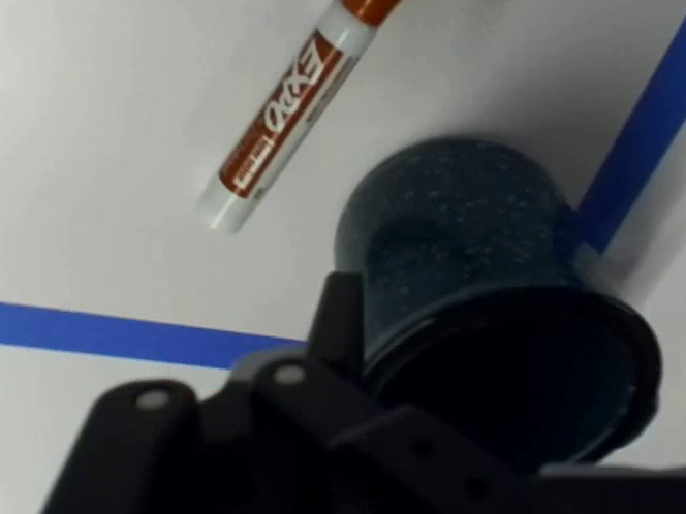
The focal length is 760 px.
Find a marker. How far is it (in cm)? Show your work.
Pixel: (290, 94)
Opposite edges: (288, 64), (334, 94)
Size in the image = √((334 - 288)² + (94 - 64)²) = 55 px
True size ≈ 1.8 cm
Depth = focal length × true size / size in the image = 760 × 1.8 / 55 = 24.9 cm
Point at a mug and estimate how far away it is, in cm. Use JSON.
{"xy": [468, 224], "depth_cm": 24.1}
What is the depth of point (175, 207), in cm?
28.1
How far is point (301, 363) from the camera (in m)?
0.118
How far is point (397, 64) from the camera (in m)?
0.262
